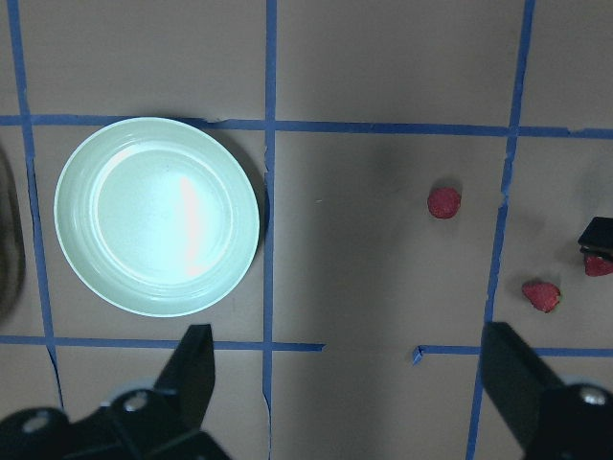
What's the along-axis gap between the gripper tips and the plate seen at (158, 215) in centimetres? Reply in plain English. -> I'd say 28.8 cm.
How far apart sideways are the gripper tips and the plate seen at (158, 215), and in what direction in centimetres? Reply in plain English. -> 17.3 cm left, approximately.
